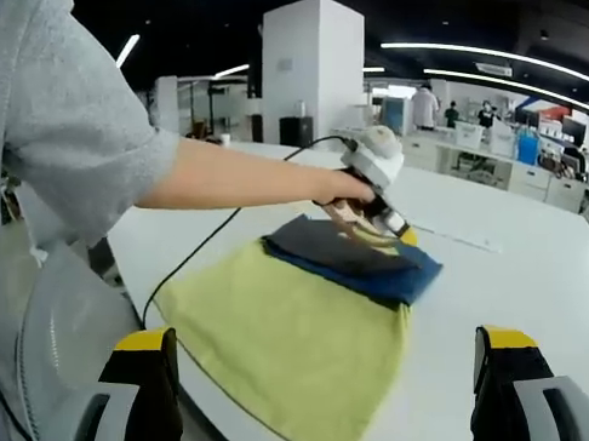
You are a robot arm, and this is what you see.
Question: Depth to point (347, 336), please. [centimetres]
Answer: 30.1

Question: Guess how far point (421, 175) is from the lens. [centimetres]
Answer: 99.1

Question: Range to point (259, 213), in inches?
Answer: 26.5

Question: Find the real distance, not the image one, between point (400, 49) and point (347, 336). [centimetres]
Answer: 633.4

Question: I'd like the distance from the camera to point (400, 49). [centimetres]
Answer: 455.7

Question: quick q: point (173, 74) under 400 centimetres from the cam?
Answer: no

